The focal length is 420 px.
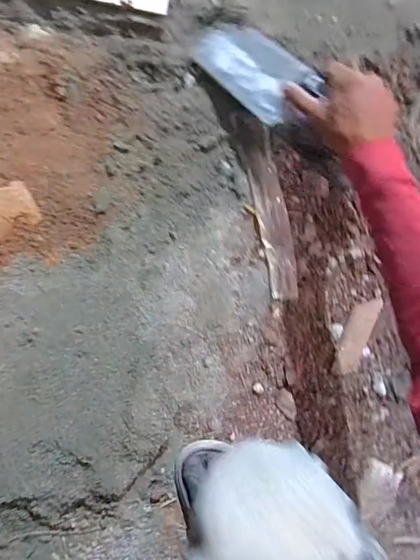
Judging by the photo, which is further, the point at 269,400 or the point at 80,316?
the point at 269,400

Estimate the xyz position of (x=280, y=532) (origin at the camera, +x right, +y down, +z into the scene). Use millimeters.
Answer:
(43, 155, 258)

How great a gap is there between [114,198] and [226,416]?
14.32 inches

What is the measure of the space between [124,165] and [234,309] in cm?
26.1

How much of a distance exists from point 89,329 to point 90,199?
0.179 m

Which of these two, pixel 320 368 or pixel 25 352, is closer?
pixel 25 352

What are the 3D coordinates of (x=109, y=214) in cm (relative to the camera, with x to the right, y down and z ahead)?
(-14.1, -9.1, 58.4)

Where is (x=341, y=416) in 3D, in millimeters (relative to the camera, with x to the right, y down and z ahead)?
(207, 215, 662)

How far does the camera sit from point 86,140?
58.1cm

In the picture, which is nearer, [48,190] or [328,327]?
[48,190]

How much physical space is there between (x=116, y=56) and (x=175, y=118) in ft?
0.380

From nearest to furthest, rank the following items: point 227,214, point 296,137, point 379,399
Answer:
point 296,137 → point 227,214 → point 379,399

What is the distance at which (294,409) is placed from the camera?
65.2 centimetres

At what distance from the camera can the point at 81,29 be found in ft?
1.837

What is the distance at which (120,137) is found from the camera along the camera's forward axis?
585 mm

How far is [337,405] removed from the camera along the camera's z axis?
0.658 meters

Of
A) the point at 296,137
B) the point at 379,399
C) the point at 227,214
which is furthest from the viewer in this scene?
the point at 379,399

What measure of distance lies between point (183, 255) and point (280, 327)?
0.185 m

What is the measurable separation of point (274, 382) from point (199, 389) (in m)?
0.118

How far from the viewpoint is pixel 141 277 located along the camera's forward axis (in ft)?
1.900

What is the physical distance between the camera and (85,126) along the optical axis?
580 millimetres

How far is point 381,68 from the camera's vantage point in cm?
64.3

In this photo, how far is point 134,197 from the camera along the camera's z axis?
0.586 m
